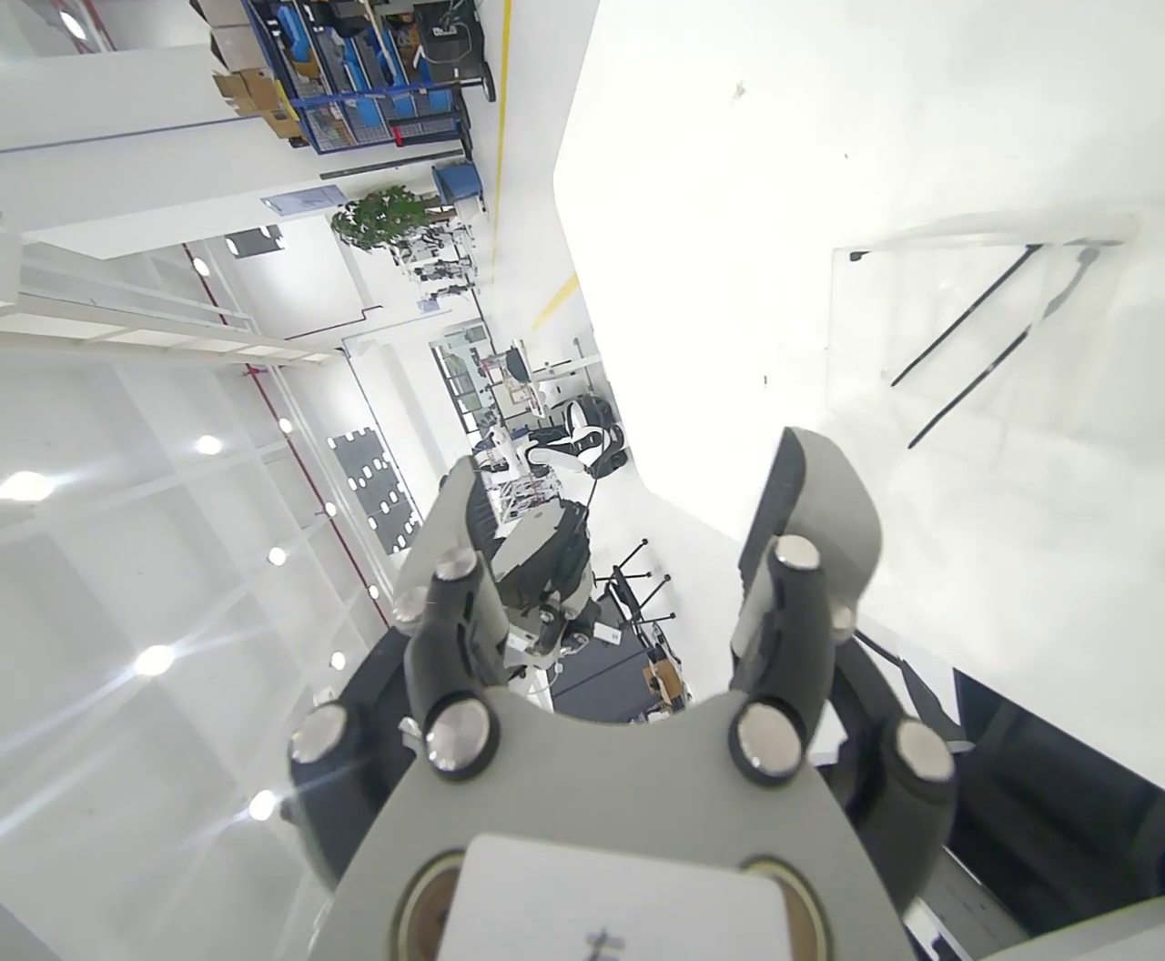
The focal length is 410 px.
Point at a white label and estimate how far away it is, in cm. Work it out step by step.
Location: (528, 899)
Opposite edges: (454, 898), (782, 898)
Size in the image = 782 - 454 = 328 px
Real size: about 3.6 cm
Distance = focal length * real size / size in the image = 410 * 3.6 / 328 = 4.5 cm
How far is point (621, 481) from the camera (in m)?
3.892
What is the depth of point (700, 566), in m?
2.798
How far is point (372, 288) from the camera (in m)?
5.884
